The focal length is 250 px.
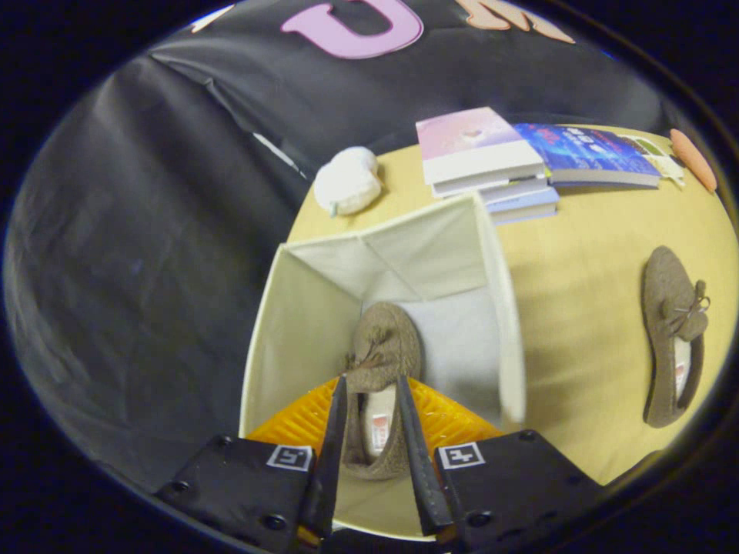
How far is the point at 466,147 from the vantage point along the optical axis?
0.29 m

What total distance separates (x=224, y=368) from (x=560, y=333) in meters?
0.69

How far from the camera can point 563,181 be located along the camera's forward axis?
23.5 cm

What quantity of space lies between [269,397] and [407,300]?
0.681 ft

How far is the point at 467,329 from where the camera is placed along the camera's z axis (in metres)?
0.27

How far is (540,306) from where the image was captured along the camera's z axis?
0.24 m

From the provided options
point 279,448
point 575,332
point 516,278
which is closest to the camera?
point 279,448

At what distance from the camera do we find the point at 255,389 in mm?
187

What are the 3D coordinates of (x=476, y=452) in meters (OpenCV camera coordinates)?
(0.035, 0.066, 0.057)

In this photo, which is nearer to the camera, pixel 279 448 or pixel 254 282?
pixel 279 448

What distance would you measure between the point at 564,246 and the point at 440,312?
193 millimetres

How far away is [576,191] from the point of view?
262mm

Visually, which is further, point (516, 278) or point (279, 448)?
point (516, 278)

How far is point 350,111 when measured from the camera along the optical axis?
532 millimetres

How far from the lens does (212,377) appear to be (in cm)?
49.2

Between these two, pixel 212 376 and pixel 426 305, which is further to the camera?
pixel 212 376

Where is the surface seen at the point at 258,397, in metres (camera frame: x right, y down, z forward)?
(-0.101, 0.122, 0.186)

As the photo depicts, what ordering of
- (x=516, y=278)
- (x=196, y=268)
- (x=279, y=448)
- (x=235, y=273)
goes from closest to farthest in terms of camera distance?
(x=279, y=448), (x=516, y=278), (x=196, y=268), (x=235, y=273)

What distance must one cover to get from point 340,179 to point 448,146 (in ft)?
0.63

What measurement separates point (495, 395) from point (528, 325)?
0.10m

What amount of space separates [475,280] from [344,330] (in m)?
0.17

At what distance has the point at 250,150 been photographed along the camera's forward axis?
23.06 inches

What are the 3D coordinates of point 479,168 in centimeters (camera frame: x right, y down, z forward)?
(12.9, -15.1, 25.6)
